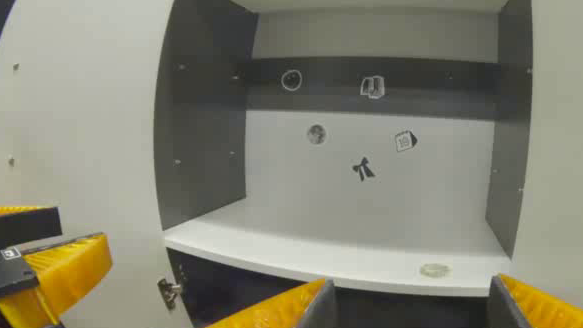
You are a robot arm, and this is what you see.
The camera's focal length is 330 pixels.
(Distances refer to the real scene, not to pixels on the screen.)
Measured point to point, point (291, 114) and point (330, 83) are 103 mm apart.
Between point (335, 72) and point (426, 277), the distance is 442 mm.
The Euclidean distance from point (306, 274) to point (493, 6) measures 569 mm.
The estimated depth of point (306, 274) from the camera is 371 mm.
The distance between the lens and point (330, 83) is 593 mm.
From the look of it, point (426, 277) is 332 mm from the camera.
